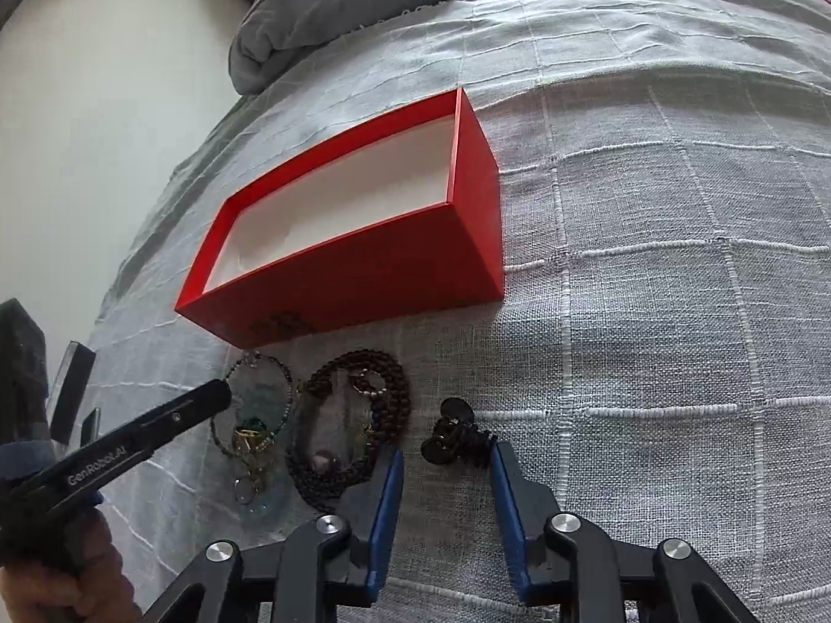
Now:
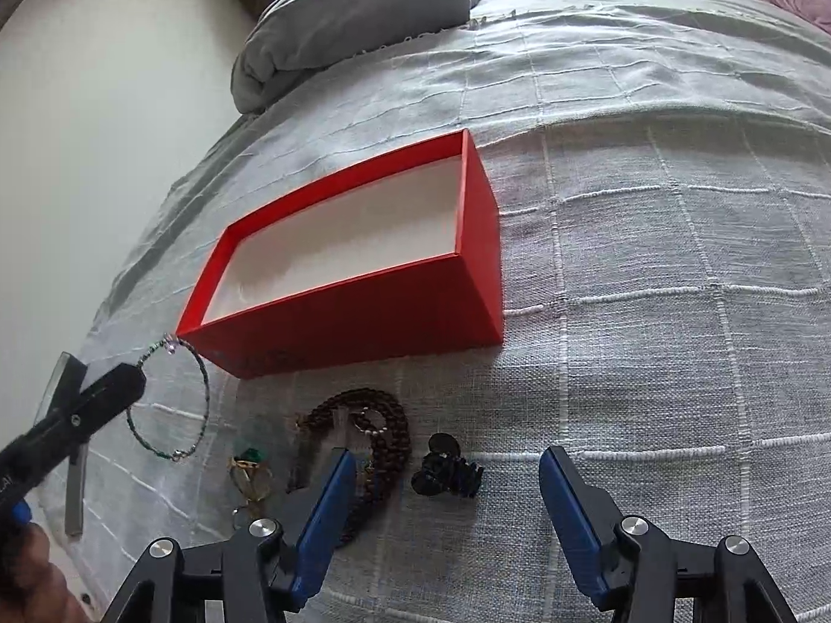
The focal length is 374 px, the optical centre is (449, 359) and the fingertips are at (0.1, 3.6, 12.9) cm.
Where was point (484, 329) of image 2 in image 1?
[483, 284]
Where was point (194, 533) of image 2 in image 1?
[200, 508]
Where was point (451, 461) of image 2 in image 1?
[463, 427]
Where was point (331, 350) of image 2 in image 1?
[330, 312]
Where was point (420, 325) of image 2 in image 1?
[417, 281]
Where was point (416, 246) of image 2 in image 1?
[409, 199]
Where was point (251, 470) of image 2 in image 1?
[252, 440]
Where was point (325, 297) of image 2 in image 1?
[321, 255]
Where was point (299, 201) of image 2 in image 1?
[296, 169]
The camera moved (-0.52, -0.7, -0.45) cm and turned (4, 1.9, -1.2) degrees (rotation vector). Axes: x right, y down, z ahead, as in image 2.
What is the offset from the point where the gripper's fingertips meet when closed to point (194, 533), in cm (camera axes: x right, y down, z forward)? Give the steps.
In image 1: (200, 508)
Lens distortion: too large to triangulate
Estimated depth ~ 17.7 cm
Right of the camera ~ -16.2 cm
Down from the camera ~ 11.0 cm
Offset = (right, down, depth) - fingertips = (-16.2, 11.0, 17.7) - (0.1, 3.6, 12.9) = (-16.3, 7.4, 4.8) cm
If I closed now, would that point be between the fingertips? no
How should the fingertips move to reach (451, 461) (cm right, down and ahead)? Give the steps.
In image 1: (463, 427)
Lens distortion: small
Corrected for the turn = (463, 427) rotated by (-4, -1.9, 1.2) degrees = (449, 454)
Shift in y = 454 - 461 = -7 px, too small to triangulate
Estimated depth ~ 13.3 cm
Right of the camera = (x - centre x) * depth / focal length = (451 - 449) * 13.3 / 374 = 0.1 cm
Down from the camera = (y - centre y) * depth / focal length = (461 - 359) * 13.3 / 374 = 3.6 cm
Offset = (right, down, depth) - fingertips = (0.1, 3.6, 13.3) - (0.1, 3.6, 12.9) = (0.0, 0.0, 0.4) cm
If I closed now, would that point be between the fingertips? yes
